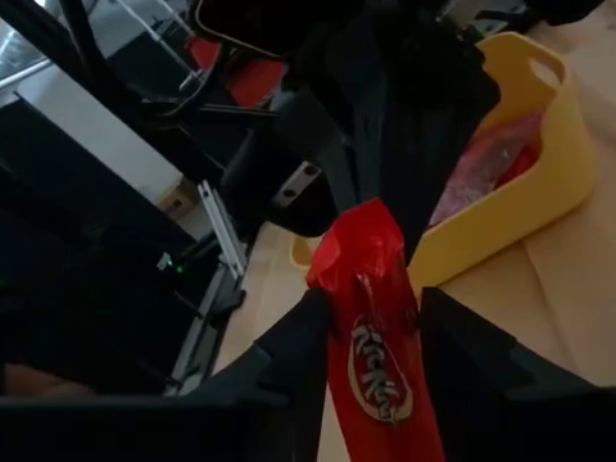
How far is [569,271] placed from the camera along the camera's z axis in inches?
8.81

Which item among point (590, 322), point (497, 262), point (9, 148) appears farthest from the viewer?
point (9, 148)

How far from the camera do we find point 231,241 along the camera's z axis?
1.931ft

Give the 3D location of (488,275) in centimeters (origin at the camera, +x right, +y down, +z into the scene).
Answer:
(11.6, 2.9, 26.4)

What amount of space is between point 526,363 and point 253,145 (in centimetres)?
15.8

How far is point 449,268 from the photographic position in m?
0.271

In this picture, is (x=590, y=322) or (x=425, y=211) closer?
(x=425, y=211)

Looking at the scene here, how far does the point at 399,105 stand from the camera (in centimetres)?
13.7

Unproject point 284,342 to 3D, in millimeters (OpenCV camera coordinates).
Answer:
(-4, 20, 75)

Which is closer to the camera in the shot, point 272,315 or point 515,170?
point 515,170

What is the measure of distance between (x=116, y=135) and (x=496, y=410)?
4746mm

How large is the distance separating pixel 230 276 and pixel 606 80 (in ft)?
1.549

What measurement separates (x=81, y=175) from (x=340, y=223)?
2892mm

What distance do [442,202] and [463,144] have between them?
0.533ft

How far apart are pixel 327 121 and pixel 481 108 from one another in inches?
2.17

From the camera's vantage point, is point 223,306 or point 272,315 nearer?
point 272,315

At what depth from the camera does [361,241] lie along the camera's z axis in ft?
0.336

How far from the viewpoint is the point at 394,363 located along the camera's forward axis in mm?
94

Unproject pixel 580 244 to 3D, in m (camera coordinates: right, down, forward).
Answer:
(0.155, 0.008, 0.230)

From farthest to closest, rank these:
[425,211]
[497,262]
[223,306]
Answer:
[223,306]
[497,262]
[425,211]

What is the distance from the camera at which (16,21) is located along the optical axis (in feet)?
1.634

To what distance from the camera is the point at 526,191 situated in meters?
0.230

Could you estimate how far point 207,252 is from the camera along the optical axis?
2.345ft
